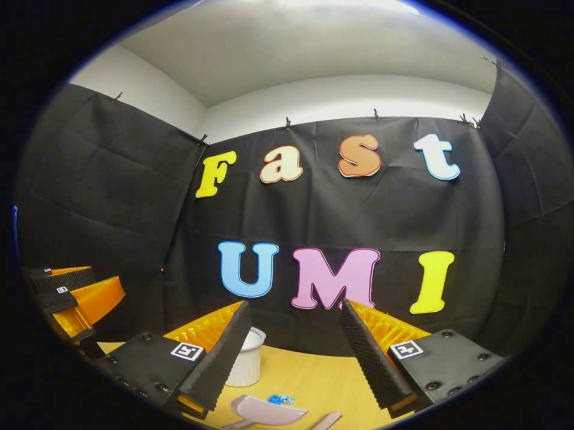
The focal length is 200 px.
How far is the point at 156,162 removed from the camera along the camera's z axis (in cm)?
97.1

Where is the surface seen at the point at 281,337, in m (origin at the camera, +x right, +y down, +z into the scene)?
(-0.031, 0.645, 0.720)

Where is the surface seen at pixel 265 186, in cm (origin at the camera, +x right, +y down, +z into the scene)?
(-10.9, -16.8, 96.7)

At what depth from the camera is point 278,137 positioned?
1046 mm

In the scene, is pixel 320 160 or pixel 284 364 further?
pixel 320 160

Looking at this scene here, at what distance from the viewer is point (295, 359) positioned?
608mm

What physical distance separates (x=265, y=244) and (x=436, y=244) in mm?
763

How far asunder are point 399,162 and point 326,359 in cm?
108.3

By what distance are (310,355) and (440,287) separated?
669mm

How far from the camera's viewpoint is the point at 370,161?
2.654 ft

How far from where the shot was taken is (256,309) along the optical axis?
800 millimetres

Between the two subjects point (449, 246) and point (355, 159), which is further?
point (355, 159)

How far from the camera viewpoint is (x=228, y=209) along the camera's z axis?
3.332 ft

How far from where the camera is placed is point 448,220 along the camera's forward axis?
610 millimetres

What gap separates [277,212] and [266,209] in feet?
0.20

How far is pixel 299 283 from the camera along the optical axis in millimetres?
767

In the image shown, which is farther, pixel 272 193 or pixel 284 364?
pixel 272 193

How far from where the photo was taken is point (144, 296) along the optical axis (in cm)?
79.6

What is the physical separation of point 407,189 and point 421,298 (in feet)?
1.78

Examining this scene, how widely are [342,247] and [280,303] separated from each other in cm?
39.2

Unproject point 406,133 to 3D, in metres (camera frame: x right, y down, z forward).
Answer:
(0.622, -0.496, 0.783)
